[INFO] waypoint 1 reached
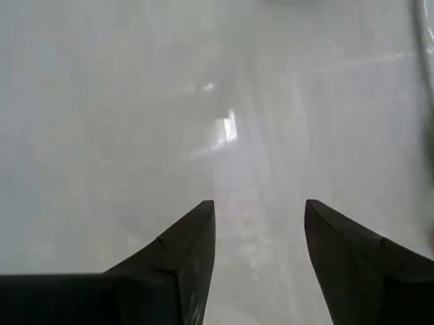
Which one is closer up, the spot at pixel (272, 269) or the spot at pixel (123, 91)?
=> spot at pixel (123, 91)
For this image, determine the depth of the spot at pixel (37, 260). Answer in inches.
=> 7.3
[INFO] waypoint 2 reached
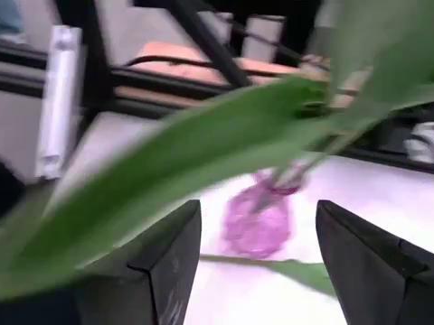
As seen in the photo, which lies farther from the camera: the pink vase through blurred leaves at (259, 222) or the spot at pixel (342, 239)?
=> pink vase through blurred leaves at (259, 222)
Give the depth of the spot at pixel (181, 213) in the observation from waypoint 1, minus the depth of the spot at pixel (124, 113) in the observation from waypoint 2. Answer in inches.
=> -6.5
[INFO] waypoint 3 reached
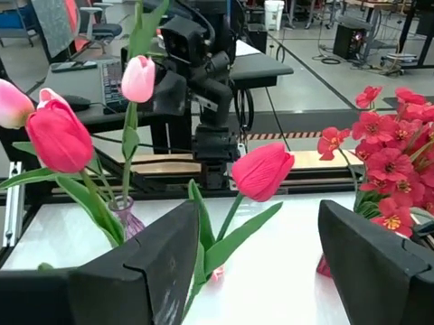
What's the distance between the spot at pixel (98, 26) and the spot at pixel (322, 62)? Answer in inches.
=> 127.4
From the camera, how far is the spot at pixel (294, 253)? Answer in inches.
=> 19.9
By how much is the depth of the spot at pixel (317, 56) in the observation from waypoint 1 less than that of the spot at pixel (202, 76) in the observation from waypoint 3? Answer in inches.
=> 6.6
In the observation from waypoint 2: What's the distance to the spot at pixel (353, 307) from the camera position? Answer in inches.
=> 3.0
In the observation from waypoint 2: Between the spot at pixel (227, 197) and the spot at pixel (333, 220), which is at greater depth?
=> spot at pixel (227, 197)
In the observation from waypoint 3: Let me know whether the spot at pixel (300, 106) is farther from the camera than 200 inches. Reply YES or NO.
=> NO
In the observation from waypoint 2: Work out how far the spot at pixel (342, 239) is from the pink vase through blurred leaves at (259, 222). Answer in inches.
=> 6.3
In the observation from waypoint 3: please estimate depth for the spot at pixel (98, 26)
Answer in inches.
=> 152.8
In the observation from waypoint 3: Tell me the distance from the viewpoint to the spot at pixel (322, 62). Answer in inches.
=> 174.0
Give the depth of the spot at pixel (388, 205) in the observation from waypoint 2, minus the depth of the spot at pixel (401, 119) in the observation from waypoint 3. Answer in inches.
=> 2.7
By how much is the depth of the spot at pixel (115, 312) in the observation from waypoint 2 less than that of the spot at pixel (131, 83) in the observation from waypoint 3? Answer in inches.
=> 10.0
